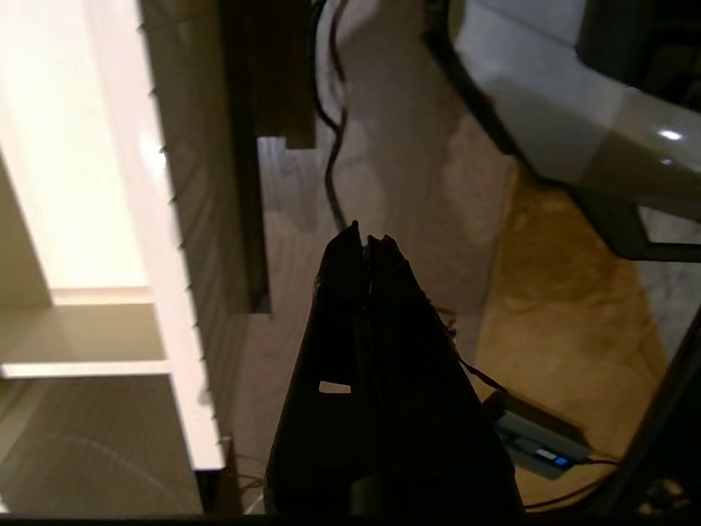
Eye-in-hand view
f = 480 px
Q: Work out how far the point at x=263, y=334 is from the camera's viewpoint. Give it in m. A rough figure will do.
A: The depth is 0.77 metres.
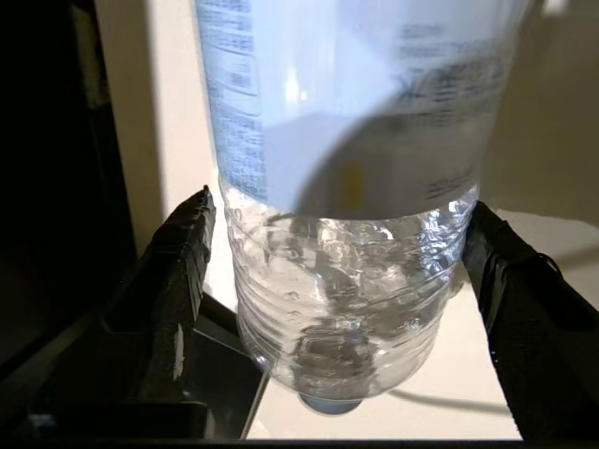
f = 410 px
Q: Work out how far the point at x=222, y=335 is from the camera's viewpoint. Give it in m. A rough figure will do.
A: The depth is 0.22 metres.
